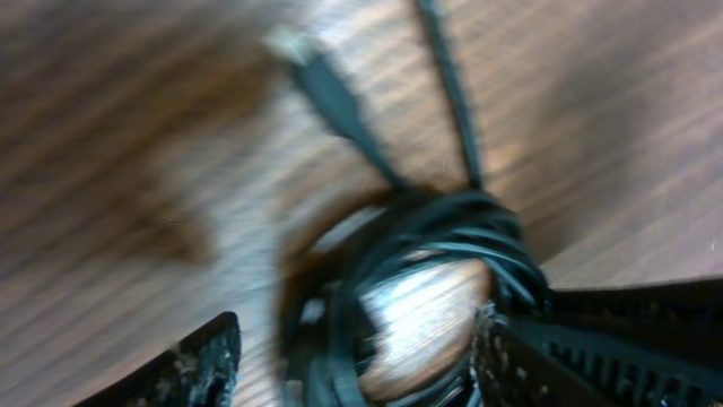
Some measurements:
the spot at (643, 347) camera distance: 10.9 cm.
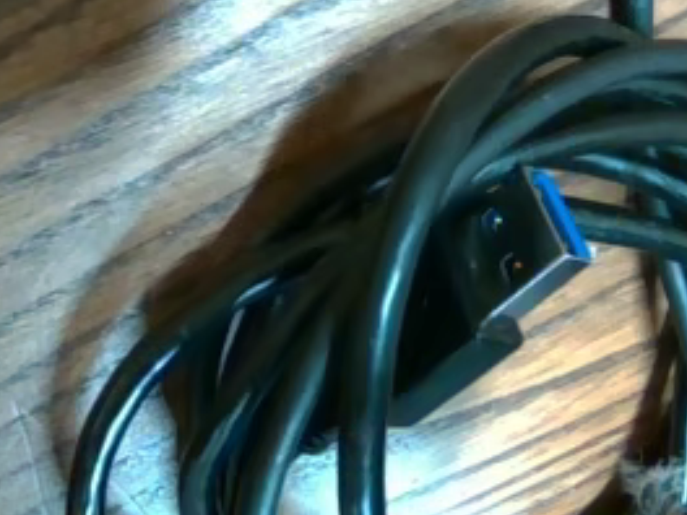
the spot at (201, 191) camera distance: 10.4 cm.
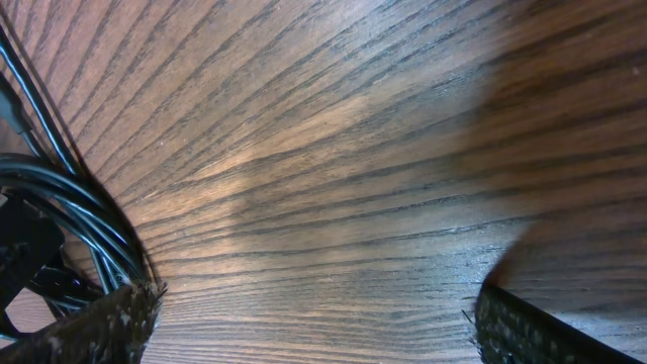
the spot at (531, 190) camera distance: 7.8 cm.
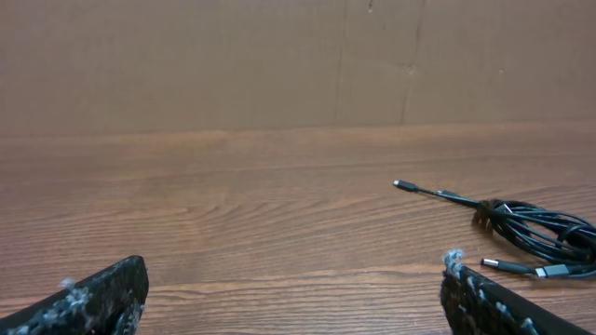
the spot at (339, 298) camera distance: 27.8 cm.
